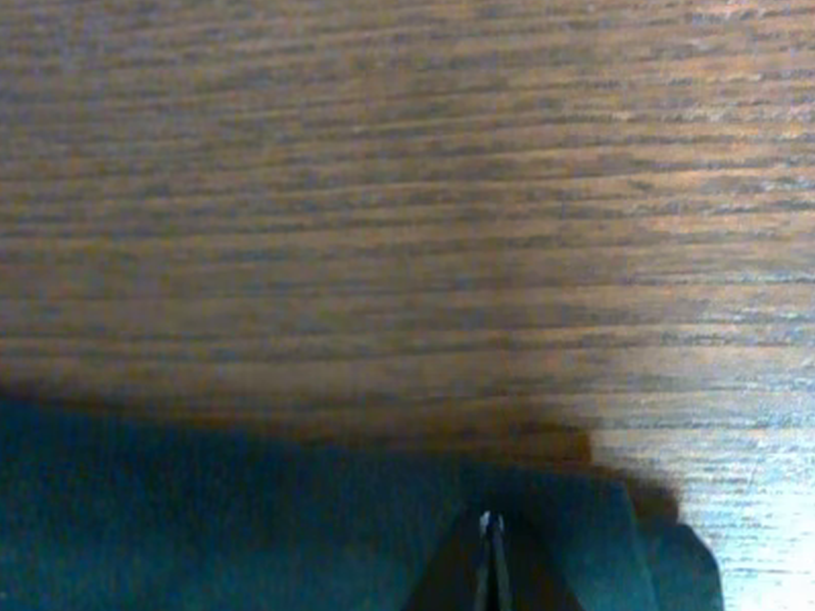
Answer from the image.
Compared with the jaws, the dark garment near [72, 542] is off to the left.
